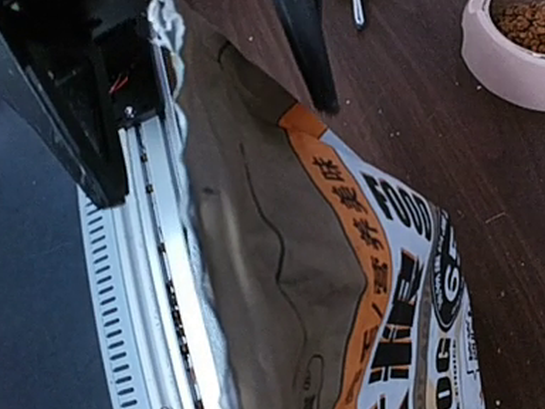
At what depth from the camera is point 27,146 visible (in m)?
0.55

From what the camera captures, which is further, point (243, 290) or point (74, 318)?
point (74, 318)

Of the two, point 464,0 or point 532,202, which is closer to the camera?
point 532,202

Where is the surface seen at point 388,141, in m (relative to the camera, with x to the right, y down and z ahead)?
(0.103, -0.057, 0.422)

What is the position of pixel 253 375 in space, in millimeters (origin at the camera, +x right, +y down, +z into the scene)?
(-3, 25, 68)

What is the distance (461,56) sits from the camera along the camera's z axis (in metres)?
0.44

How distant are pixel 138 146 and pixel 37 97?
0.38 metres

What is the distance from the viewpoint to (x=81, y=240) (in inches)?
18.57

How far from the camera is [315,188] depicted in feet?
0.37

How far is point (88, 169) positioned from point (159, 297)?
0.30 m

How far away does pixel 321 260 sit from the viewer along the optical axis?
0.341 ft

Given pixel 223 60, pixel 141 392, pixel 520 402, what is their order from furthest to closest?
pixel 141 392
pixel 520 402
pixel 223 60

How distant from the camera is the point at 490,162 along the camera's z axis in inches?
15.33

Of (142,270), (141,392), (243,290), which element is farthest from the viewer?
(142,270)

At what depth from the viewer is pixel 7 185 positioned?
0.54m

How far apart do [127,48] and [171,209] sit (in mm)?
200

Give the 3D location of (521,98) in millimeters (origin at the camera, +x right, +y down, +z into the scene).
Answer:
(226, -101, 394)

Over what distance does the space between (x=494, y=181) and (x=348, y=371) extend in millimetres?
331

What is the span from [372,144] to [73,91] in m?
0.31

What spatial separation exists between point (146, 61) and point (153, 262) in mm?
239

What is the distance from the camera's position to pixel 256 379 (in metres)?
0.07

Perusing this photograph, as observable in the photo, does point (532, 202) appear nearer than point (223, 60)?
No

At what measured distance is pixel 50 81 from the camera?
0.14 meters
